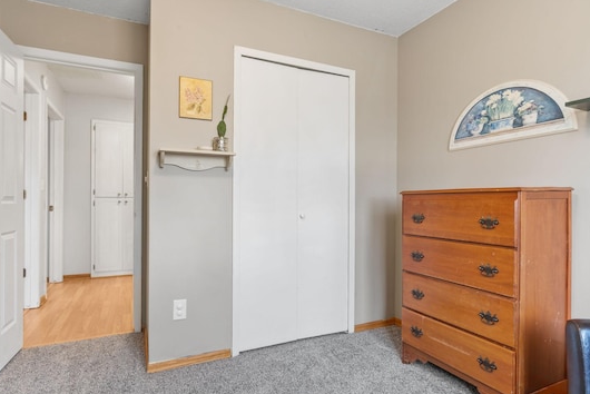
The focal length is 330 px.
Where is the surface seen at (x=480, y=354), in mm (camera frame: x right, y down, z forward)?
(925, 792, 1694)

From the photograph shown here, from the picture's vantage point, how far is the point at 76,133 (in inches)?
164

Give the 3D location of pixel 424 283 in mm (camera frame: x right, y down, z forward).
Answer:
(771, 518, 2008)

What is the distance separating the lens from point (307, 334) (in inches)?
97.1

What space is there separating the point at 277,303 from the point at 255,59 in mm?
1728

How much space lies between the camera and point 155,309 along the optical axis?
1963 mm

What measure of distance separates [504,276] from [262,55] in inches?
76.8

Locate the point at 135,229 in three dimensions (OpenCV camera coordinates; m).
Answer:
(-1.29, 0.27, 2.58)

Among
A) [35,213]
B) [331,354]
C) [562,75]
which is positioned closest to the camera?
[562,75]

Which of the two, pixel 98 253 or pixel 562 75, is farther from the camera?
pixel 98 253

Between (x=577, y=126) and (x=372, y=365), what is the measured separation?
5.66 feet

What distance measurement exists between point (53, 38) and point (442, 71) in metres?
2.82

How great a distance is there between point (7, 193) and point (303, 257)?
1965mm

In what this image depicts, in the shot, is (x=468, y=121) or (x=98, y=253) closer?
(x=468, y=121)

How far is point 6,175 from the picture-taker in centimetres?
191

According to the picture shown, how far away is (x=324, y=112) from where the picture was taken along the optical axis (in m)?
2.54

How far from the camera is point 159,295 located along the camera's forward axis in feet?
6.47

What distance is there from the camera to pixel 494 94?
210 cm

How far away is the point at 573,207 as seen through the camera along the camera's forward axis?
173 cm

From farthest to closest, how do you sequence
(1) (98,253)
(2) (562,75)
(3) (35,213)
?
(1) (98,253) > (3) (35,213) > (2) (562,75)

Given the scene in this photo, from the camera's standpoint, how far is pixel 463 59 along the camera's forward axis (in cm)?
230

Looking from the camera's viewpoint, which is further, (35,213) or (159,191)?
(35,213)

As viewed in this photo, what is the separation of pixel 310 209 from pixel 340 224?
0.95ft
